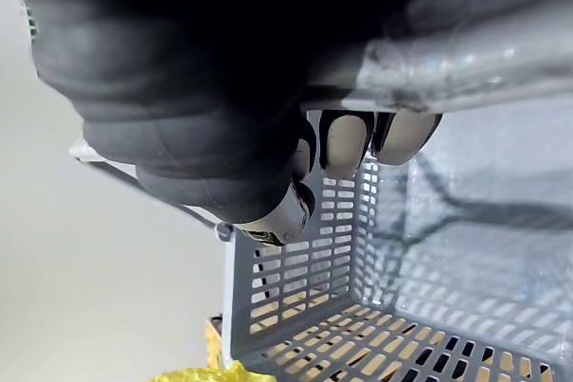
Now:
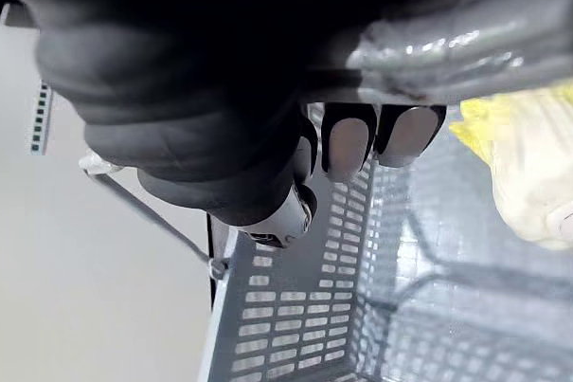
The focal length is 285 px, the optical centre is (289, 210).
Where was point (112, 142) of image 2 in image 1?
on the gripper
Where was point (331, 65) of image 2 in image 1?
on the gripper
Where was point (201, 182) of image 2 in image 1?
on the gripper
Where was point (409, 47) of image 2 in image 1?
moved
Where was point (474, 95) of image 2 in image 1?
on the gripper
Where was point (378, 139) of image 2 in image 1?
on the gripper
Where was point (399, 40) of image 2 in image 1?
moved
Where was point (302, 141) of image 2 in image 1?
on the gripper
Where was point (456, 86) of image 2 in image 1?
on the gripper
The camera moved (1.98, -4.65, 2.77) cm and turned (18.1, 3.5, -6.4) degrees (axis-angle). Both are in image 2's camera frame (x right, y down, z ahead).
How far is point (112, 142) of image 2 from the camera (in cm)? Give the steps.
In image 1: it moves with the camera, so can't triangulate
Depth: about 6.0 cm
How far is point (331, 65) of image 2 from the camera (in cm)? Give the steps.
In image 1: it moves with the camera, so can't triangulate
Depth: about 6.4 cm
